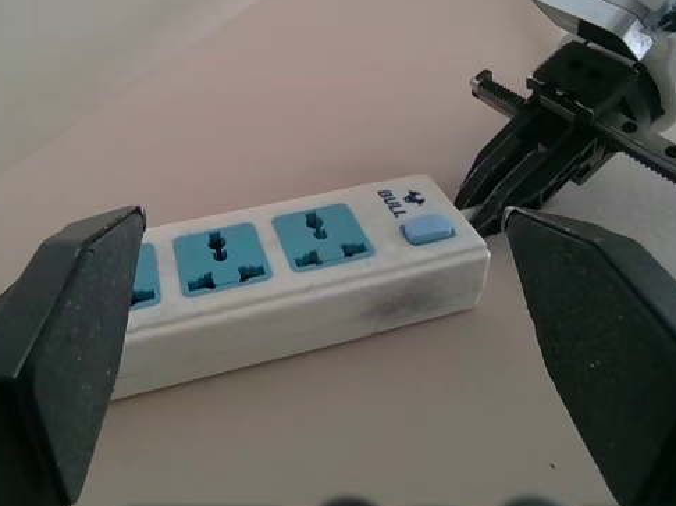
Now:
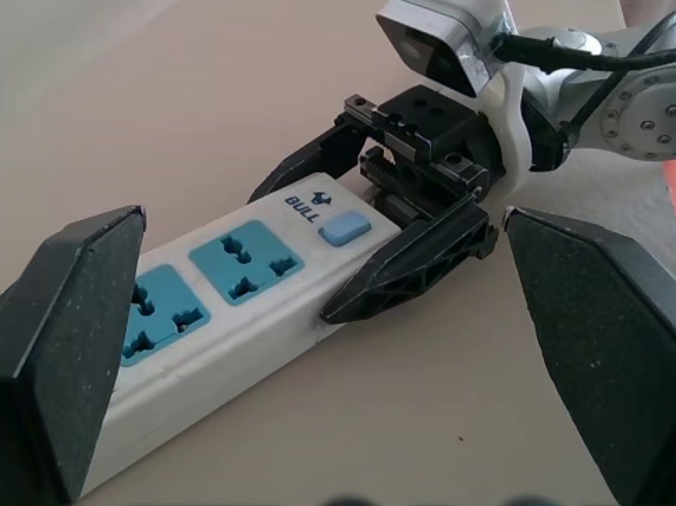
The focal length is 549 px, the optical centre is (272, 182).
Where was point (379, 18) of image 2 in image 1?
moved
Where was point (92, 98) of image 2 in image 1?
[169, 95]
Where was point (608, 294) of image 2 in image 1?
on the gripper
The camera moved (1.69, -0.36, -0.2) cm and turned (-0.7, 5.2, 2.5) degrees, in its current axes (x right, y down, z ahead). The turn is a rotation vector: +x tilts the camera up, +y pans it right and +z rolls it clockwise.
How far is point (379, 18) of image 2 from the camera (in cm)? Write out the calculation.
Same point in image 1: it moved, so can't triangulate
Depth by eye ~ 22.8 cm
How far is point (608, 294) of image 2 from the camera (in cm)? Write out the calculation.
Same point in image 1: it moves with the camera, so can't triangulate
Depth by eye ~ 7.2 cm
